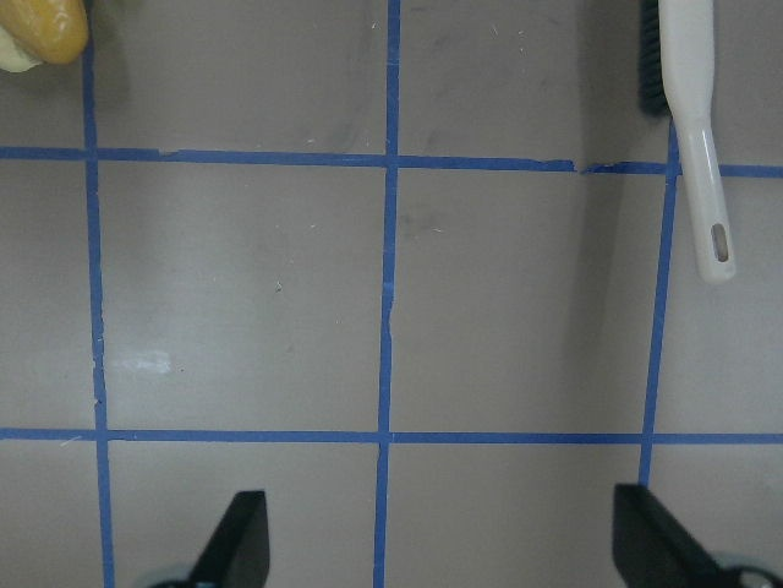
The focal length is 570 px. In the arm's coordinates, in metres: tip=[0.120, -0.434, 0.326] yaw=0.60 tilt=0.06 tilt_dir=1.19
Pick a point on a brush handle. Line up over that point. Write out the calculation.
Brush handle: at (686, 18)
Spot straight below the gripper: (393, 335)
Offset right in the picture: about 0.216 m
Offset up in the picture: about 0.236 m
Picture right, in the arm's axes = (cos(yaw), sin(yaw)) = (cos(0.60), sin(0.60)) = (0.825, 0.565)
Picture up, in the arm's axes = (-sin(yaw), cos(yaw)) = (-0.565, 0.825)
Move = offset right * picture right + offset up * picture up = 0.216 * (0.825, 0.565) + 0.236 * (-0.565, 0.825) = (0.045, 0.317) m
Goal = tip + move = (0.120, -0.434) + (0.045, 0.317) = (0.165, -0.117) m
Length of the move = sqrt(0.045^2 + 0.317^2) = 0.320 m
Lined up to begin with (within 0.02 m)? 0.320 >= 0.02, so no
